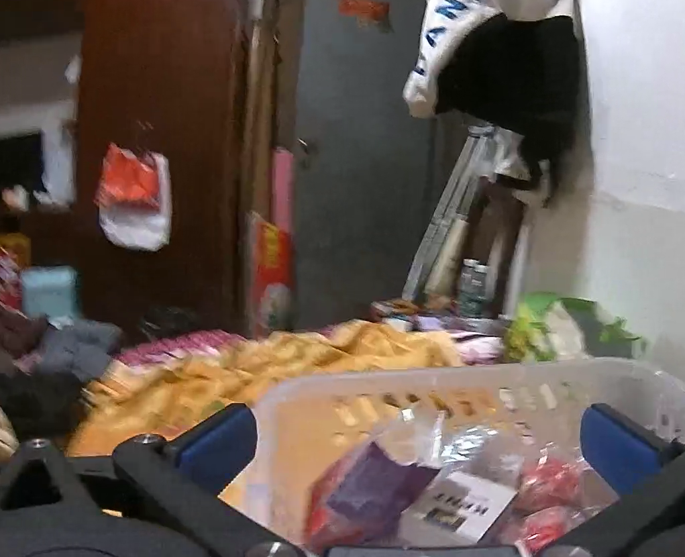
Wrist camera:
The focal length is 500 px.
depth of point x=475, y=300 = 1.64m
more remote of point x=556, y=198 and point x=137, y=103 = Point x=137, y=103
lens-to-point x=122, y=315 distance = 2.33m
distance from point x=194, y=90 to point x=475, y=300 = 1.56m
